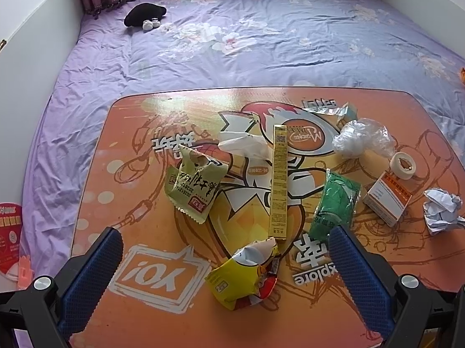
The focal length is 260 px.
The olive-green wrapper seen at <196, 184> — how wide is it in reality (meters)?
0.053 m

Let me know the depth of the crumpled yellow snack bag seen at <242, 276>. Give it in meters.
0.187 m

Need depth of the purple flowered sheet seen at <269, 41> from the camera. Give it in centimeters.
100.5 cm

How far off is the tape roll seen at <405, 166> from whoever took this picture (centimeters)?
28.4 cm

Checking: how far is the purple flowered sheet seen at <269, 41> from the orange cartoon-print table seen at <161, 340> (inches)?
42.6 in

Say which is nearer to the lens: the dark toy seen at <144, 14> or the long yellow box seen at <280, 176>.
the long yellow box

